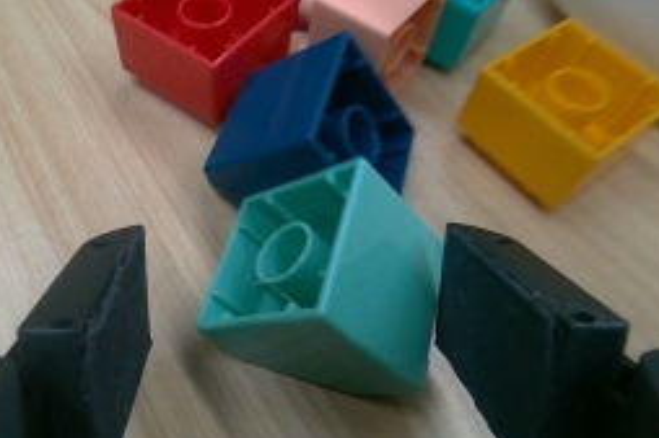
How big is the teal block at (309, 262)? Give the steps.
Real span ≈ 3.6 cm
Edges: (231, 238), (437, 302)
Apparent span = √((437 − 231)² + (302 − 238)²) = 216 px
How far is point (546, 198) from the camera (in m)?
0.128
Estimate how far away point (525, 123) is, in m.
0.122
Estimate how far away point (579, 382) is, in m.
0.066
